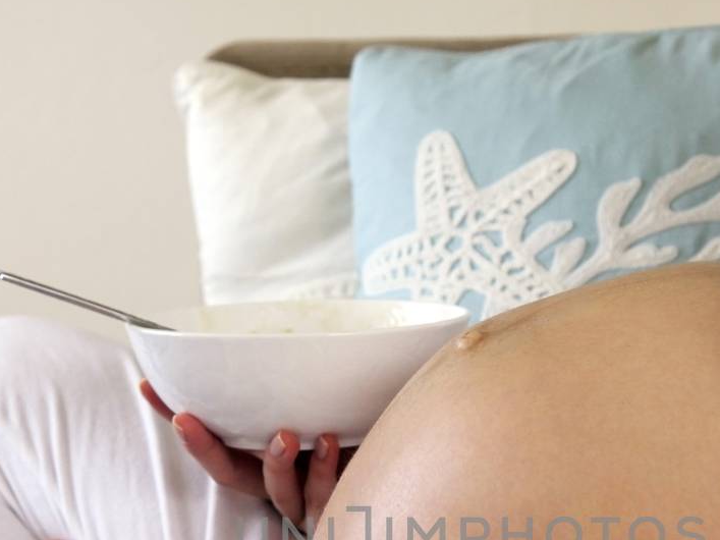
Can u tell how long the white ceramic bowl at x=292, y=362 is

15.5 centimetres

